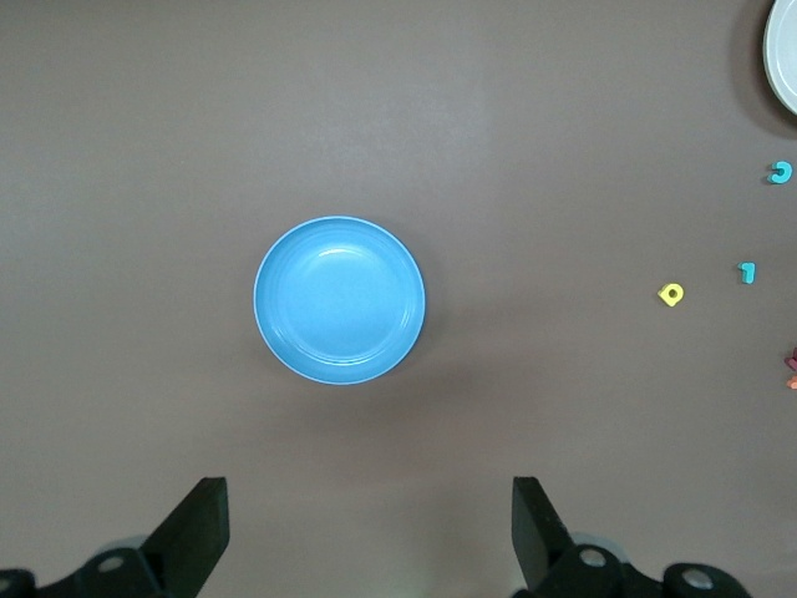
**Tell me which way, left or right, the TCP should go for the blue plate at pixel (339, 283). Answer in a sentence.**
From the hand's current position, the blue plate is to the left.

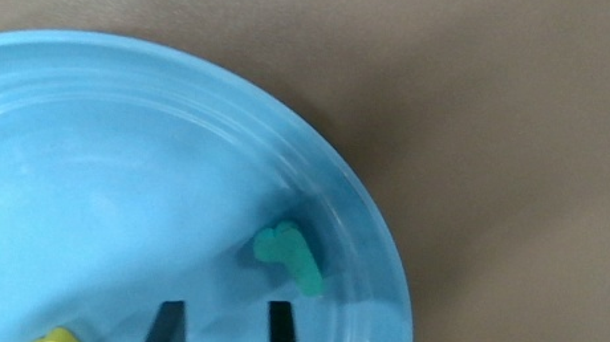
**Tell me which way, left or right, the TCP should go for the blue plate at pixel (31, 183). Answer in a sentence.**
From the hand's current position, the blue plate is to the left.

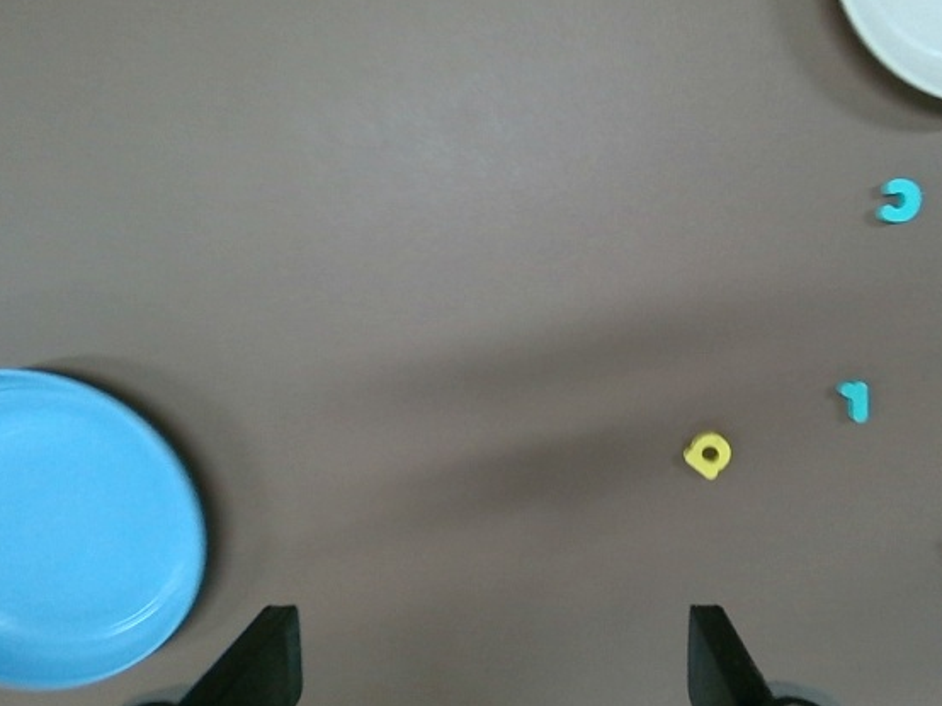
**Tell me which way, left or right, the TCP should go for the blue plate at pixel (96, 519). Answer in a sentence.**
From the hand's current position, the blue plate is to the left.

